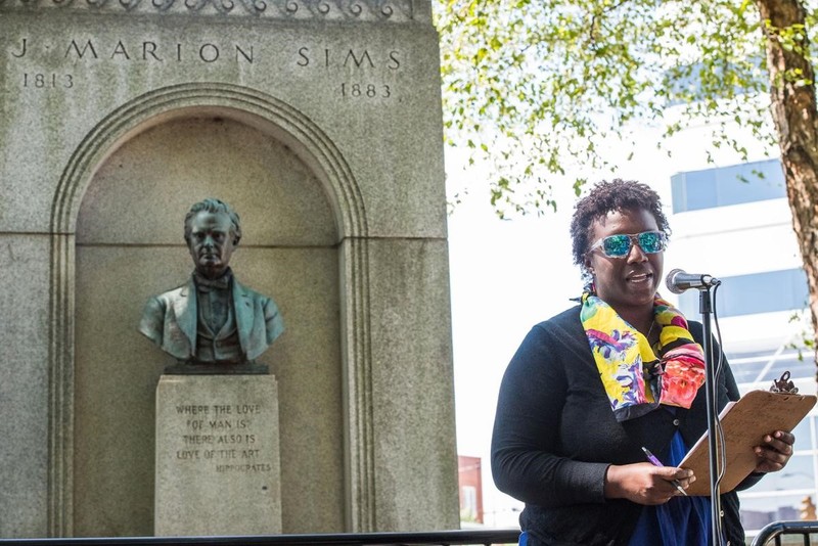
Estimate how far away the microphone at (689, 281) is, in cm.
450.8
